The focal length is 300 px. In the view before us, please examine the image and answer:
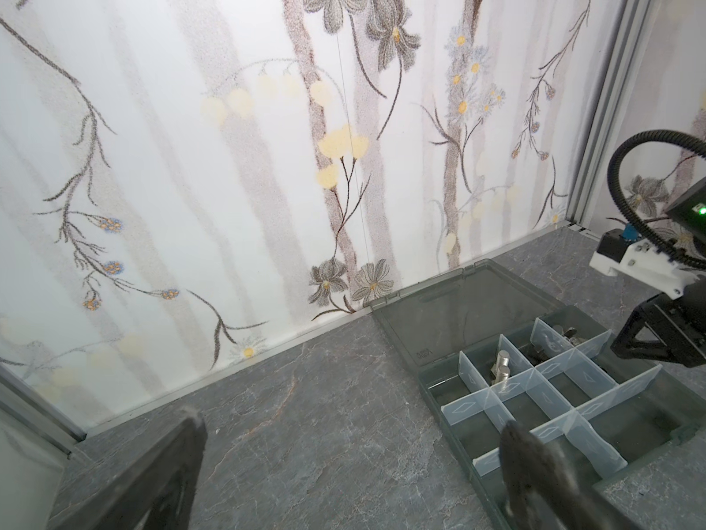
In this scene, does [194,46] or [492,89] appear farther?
[492,89]

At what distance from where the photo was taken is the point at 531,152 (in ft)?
2.217

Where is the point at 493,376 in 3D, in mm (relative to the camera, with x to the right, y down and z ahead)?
(220, 162, 464)

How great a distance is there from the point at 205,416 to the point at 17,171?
40.0 centimetres

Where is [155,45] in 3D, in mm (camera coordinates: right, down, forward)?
(-234, -243, 342)

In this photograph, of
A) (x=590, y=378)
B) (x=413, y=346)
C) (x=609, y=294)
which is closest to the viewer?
(x=590, y=378)

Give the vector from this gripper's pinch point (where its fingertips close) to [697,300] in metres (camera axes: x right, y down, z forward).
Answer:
(0.343, -0.017, 0.199)

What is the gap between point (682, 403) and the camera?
38.2 cm

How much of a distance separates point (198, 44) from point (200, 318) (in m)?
0.389

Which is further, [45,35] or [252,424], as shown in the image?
[252,424]

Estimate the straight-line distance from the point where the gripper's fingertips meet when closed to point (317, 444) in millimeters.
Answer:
395

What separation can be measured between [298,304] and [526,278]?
0.488m

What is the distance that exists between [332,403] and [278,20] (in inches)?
20.57

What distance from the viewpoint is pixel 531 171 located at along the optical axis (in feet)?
2.295

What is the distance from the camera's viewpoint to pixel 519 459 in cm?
8.3

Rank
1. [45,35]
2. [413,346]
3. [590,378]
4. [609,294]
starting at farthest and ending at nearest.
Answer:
[609,294], [413,346], [590,378], [45,35]

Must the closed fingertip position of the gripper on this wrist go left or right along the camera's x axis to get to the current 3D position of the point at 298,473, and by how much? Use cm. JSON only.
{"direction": "left", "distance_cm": 7.4}

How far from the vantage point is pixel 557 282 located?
613 millimetres

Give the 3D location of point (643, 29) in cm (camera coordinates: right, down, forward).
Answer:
(57.3, -43.5, 57.7)

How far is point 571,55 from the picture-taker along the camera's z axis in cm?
59.7

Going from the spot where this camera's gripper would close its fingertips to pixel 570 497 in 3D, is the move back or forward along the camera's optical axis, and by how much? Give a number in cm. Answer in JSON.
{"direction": "back", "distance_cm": 2.9}

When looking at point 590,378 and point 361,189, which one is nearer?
point 590,378

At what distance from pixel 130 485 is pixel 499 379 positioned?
0.467 m

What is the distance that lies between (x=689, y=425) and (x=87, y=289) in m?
0.796

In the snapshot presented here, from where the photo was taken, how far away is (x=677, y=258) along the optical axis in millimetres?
315

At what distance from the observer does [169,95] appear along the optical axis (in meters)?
0.369

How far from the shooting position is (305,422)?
0.462 meters
